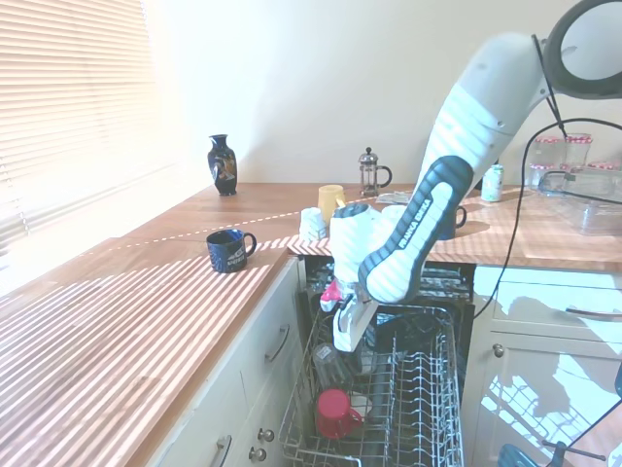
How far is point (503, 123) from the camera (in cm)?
51.4
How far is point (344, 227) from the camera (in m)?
0.687
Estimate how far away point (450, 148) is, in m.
0.538
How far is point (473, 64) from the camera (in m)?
0.517
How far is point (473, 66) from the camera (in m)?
0.516
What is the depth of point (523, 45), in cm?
48.5
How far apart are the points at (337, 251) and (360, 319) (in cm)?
14.8
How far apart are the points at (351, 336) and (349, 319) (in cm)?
3.3
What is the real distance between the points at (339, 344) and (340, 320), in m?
0.057
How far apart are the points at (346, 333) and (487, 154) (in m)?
0.386
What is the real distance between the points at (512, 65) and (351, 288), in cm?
43.6
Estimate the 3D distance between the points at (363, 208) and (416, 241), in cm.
15.1
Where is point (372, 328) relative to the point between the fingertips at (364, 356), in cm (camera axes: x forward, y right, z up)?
0.8, 1.8, 6.0
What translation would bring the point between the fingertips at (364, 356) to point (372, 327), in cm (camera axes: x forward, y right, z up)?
0.6, 1.8, 6.3
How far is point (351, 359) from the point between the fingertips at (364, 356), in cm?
6.6
